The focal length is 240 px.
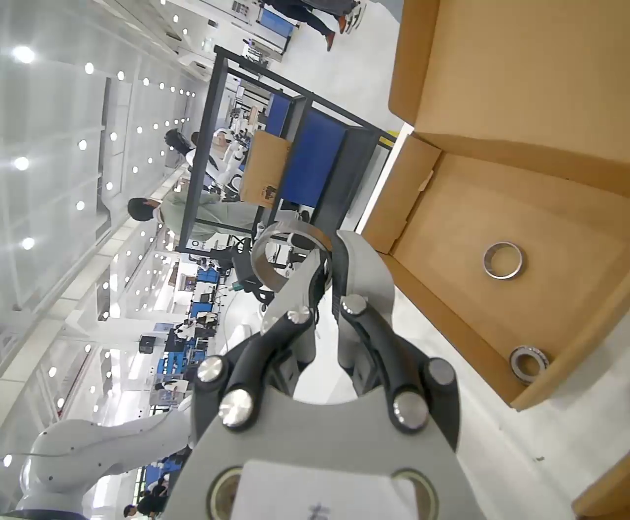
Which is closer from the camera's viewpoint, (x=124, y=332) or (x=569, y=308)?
(x=569, y=308)

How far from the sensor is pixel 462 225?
1.134ft

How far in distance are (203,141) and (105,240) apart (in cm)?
615.6

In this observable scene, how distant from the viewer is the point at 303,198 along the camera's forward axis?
1632 mm

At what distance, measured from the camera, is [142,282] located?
531.1 centimetres

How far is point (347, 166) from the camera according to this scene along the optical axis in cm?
132.2

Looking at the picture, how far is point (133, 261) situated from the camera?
5.417 metres

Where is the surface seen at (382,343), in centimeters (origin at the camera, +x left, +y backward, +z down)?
(-1.8, -7.5, 3.0)

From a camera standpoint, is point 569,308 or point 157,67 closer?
point 569,308

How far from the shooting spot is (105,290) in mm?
4622

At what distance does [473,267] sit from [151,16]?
23.475 ft

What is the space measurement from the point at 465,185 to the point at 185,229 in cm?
106.8

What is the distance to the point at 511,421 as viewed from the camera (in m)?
0.246

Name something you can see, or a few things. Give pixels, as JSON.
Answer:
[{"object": "steel ring", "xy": [287, 250]}]

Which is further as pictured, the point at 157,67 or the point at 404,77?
the point at 157,67

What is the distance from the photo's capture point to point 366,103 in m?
2.116

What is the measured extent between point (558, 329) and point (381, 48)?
269.8cm

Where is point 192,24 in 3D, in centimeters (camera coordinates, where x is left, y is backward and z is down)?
(308.6, -494.2, -510.6)
